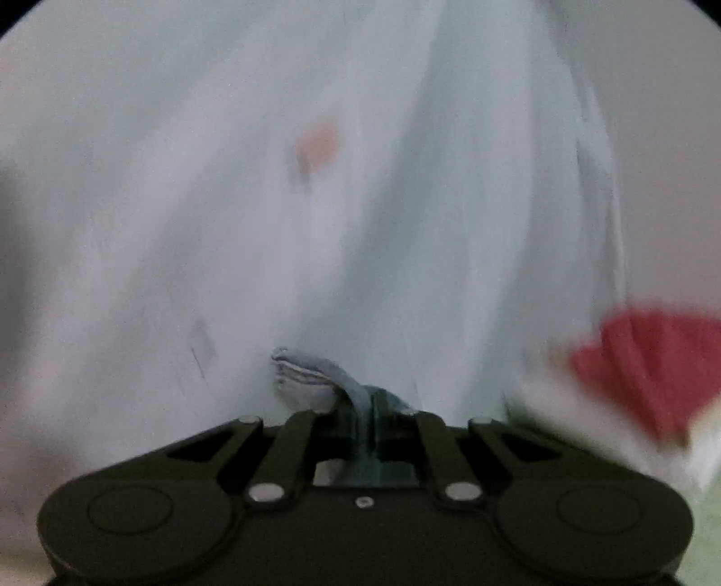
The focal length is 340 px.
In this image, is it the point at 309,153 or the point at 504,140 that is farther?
the point at 504,140

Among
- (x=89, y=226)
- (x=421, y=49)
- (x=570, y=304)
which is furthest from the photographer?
(x=570, y=304)

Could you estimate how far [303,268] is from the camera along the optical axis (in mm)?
303

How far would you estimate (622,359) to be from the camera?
26.3 centimetres

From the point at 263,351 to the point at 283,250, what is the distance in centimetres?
9.5

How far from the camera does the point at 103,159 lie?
22.9cm

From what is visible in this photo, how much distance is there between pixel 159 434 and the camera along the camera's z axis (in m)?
0.272

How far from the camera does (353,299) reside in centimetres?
32.4

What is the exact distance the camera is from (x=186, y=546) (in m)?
0.037

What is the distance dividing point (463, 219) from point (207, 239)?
26.6cm

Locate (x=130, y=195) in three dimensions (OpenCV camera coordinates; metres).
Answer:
(-0.224, -0.109, 0.244)

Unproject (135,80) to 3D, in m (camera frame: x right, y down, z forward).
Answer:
(-0.249, -0.246, 0.227)

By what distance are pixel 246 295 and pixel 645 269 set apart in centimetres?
57.1

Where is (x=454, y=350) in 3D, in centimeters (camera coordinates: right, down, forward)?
(9.8, 4.5, 37.5)

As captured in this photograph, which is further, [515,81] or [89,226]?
[515,81]

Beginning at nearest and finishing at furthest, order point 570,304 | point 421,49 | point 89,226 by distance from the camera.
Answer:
1. point 89,226
2. point 421,49
3. point 570,304

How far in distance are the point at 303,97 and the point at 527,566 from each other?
37.7cm

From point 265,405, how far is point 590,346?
357 mm

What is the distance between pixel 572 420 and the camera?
32.5 cm

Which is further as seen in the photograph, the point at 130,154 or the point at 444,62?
the point at 444,62

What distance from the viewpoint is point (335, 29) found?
11.45 inches

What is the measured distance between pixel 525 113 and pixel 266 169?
37.0 cm

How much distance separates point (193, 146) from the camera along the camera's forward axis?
0.262 m
